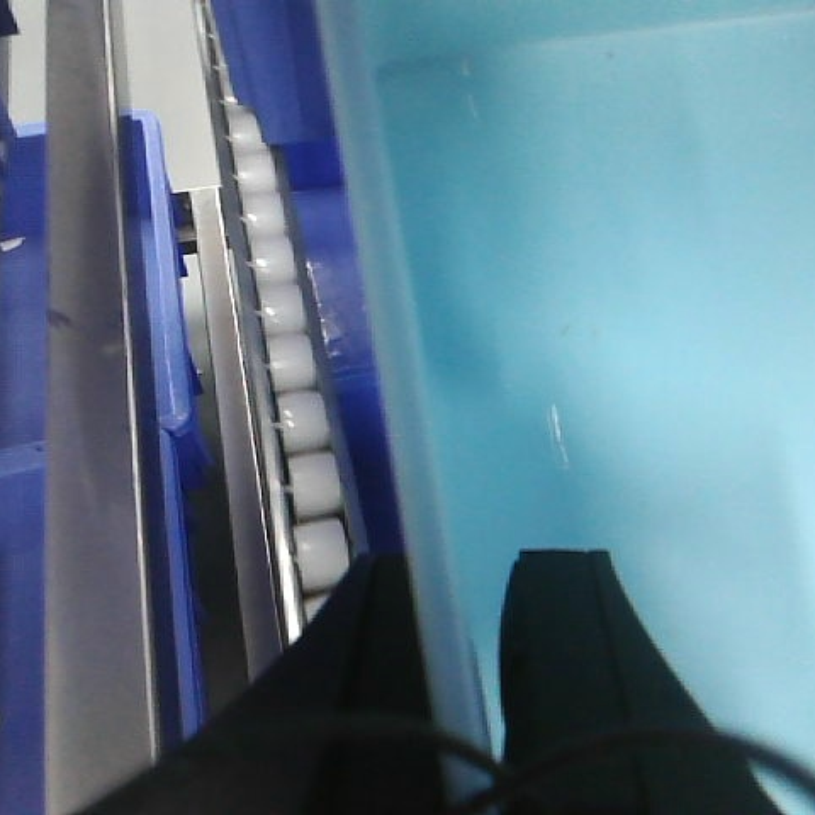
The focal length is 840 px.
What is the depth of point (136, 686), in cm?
30.1
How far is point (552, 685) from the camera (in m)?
0.081
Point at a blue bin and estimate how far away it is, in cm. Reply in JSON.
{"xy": [710, 340], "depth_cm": 19.2}
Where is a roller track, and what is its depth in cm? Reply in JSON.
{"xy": [274, 357], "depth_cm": 41.8}
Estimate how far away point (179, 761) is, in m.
0.065
